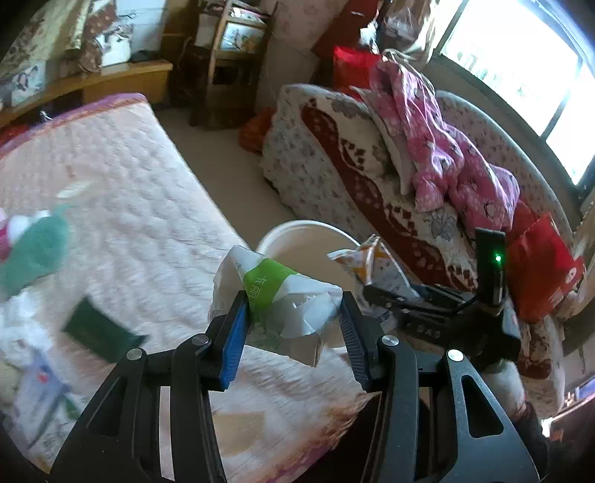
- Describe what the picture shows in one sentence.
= A black gripper holds a crumpled white-and-green wrapper over a quilted surface scattered with litter, while a second gripper holds another wrapper near a pale round bin, with a floral-covered sofa behind.
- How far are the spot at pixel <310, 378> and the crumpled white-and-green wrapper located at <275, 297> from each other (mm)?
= 144
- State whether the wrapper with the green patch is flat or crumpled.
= Crumpled
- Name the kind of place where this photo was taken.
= A room in a home
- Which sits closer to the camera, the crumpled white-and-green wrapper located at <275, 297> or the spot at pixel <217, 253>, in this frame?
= crumpled white-and-green wrapper located at <275, 297>
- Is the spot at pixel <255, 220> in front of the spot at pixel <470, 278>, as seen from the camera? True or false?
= False.
